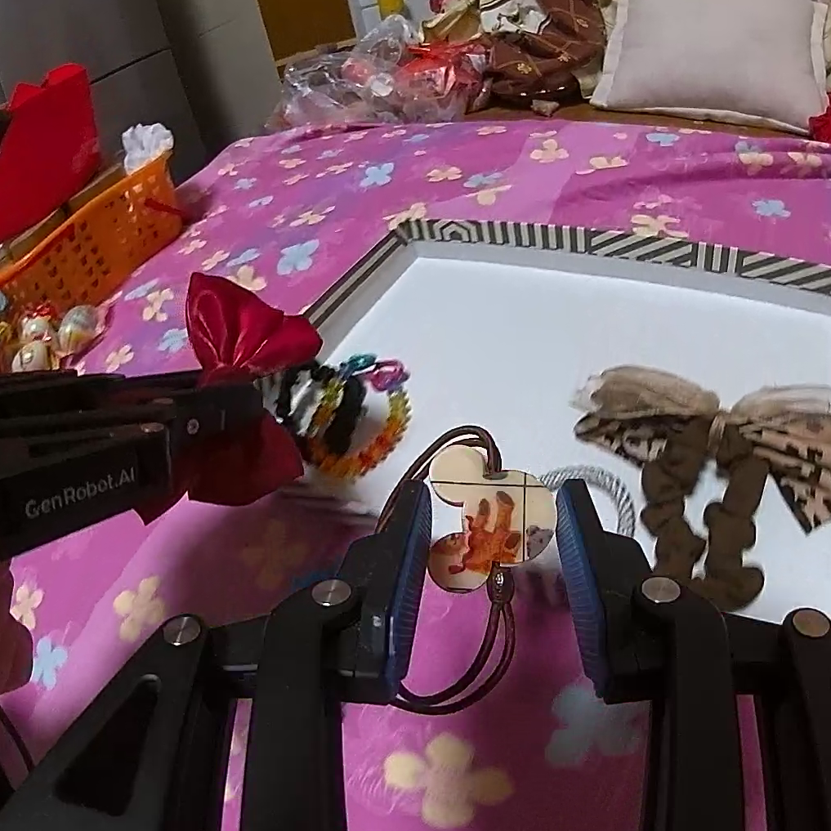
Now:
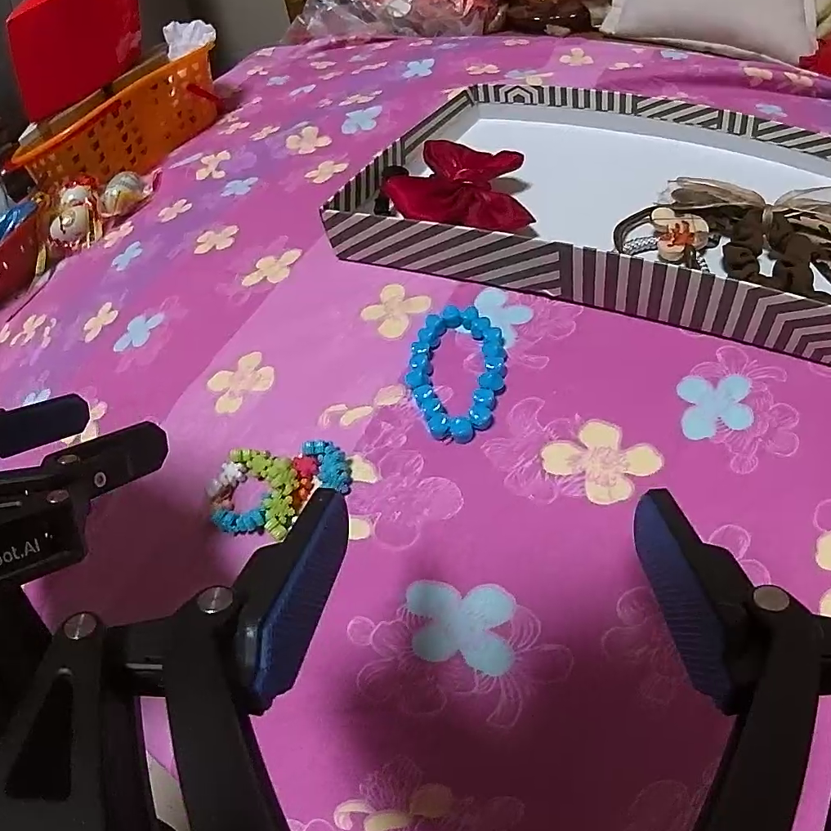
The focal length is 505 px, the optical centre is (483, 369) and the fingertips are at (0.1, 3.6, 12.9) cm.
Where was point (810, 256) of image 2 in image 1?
[766, 487]
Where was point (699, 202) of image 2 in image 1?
[627, 408]
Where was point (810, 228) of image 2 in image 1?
[773, 447]
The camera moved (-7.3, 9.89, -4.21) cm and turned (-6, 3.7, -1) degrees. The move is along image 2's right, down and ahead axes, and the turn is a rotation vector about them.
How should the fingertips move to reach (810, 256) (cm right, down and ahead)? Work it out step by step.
Match in image 1: (766, 487)
Lens distortion: too large to triangulate
Depth by eye ≈ 25.1 cm
Right of the camera ≈ 19.7 cm
Down from the camera ≈ -6.8 cm
Offset = (right, down, depth) - fingertips = (19.7, -6.8, 25.1) - (0.1, 3.6, 12.9) = (19.6, -10.4, 12.2) cm
Is that point where the fingertips would close? no
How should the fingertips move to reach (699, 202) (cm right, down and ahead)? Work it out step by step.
Match in image 1: (627, 408)
Lens distortion: too large to triangulate
Depth by eye ≈ 26.1 cm
Right of the camera ≈ 12.5 cm
Down from the camera ≈ -9.6 cm
Offset = (right, down, depth) - fingertips = (12.5, -9.6, 26.1) - (0.1, 3.6, 12.9) = (12.4, -13.2, 13.2) cm
Is that point where the fingertips would close? no
